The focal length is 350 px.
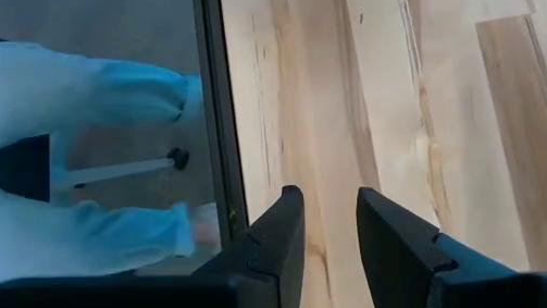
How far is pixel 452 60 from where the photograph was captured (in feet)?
0.790

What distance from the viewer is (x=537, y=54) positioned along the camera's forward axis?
231mm

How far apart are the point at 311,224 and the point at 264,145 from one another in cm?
6.5

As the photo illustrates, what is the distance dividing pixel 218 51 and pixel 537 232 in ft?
0.849

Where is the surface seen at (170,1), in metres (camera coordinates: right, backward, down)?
(-0.303, -1.047, -0.449)

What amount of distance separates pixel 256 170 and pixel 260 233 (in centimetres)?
18.4

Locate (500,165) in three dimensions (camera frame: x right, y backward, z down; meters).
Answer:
(0.155, -0.230, 0.008)

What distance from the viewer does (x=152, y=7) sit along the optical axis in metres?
1.089

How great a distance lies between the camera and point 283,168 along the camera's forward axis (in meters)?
0.254

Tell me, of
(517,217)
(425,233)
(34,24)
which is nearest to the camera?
(425,233)

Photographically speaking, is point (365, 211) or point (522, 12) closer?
point (365, 211)

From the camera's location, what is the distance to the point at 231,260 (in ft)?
0.209

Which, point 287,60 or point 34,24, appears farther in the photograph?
point 34,24

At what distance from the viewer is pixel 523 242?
0.223 m

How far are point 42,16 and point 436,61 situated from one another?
4.635 ft

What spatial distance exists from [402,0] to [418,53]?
4.3cm

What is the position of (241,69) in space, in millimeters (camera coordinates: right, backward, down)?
(-23, -266, -64)

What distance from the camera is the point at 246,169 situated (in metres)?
0.258

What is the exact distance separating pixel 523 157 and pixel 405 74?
9.8cm

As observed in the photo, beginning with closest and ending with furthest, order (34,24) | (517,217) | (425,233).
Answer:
(425,233) < (517,217) < (34,24)

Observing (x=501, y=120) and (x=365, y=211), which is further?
(x=501, y=120)

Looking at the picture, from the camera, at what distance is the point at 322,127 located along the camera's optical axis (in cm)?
25.2

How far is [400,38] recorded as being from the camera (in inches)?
9.77
